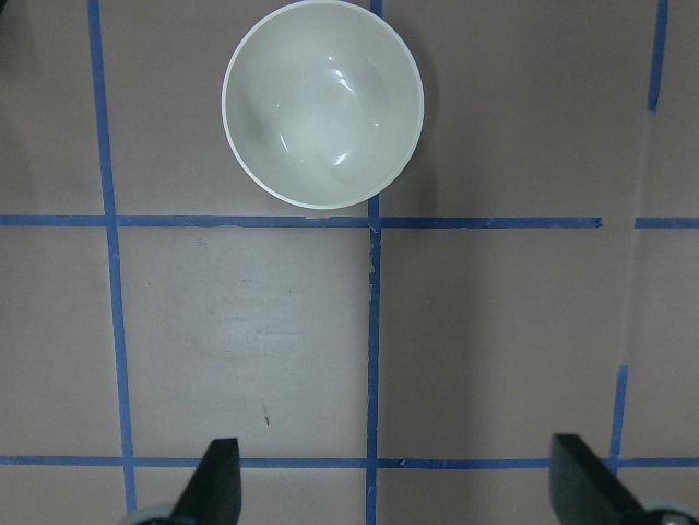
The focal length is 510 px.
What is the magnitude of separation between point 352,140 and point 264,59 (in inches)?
3.90

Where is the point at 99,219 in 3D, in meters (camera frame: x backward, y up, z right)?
(-0.458, 0.041, -0.228)

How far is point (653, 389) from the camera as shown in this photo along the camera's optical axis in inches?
19.23

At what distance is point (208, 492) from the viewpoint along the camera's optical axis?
117 mm

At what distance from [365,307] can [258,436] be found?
166mm

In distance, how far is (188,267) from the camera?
466 millimetres

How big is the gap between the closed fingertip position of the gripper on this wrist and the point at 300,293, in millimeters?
318

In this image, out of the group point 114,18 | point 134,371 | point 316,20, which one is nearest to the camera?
point 316,20

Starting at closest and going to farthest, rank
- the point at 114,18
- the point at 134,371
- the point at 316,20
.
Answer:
1. the point at 316,20
2. the point at 114,18
3. the point at 134,371

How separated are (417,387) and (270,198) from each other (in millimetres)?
227

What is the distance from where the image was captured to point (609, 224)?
460 mm

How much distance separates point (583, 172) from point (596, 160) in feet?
0.050

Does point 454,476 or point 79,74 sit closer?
point 79,74

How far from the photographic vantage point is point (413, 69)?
379mm

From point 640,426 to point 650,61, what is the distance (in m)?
0.339

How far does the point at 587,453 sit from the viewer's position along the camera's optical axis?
0.428 ft

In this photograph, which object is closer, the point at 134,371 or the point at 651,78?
the point at 651,78

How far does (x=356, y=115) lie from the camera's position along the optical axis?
0.445 metres

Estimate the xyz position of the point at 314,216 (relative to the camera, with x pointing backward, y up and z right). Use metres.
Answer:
(-0.461, 0.044, -0.035)

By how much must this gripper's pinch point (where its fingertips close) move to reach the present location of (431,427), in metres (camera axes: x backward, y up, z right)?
(-0.334, -0.101, 0.065)

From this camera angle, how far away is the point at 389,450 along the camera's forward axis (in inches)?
19.61

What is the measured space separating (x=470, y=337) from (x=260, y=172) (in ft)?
0.802

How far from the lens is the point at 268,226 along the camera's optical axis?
46.2 cm

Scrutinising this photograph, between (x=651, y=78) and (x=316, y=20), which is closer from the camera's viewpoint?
(x=316, y=20)

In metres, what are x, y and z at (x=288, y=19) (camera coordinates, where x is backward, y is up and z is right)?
(-0.378, 0.183, -0.047)

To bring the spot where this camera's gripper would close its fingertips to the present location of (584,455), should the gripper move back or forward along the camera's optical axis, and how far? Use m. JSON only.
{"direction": "back", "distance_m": 0.031}

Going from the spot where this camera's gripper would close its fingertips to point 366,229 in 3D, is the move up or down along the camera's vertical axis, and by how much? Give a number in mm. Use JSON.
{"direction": "up", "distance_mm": 90}
